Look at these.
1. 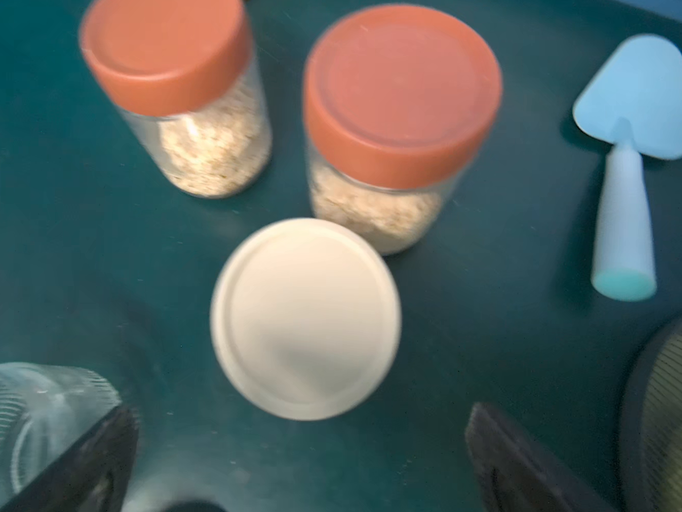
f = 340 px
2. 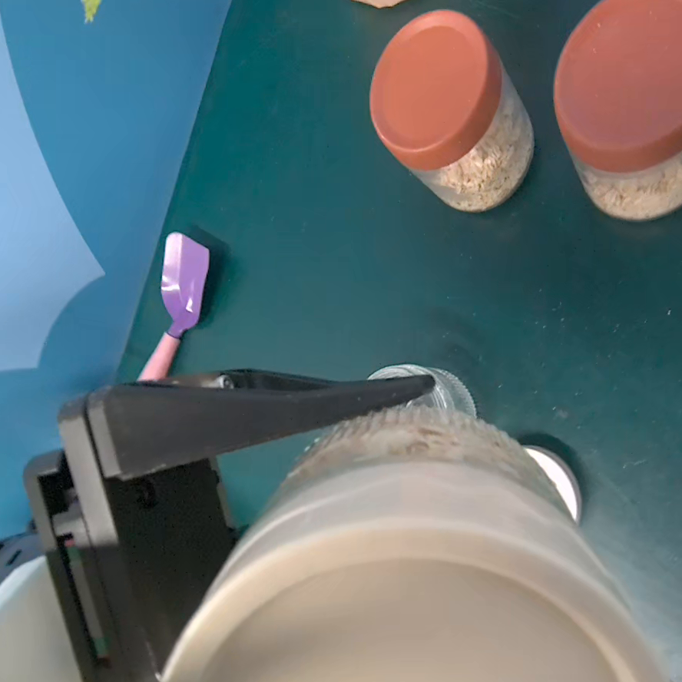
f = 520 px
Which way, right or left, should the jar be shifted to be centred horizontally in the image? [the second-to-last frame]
Right
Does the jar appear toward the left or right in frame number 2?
Right
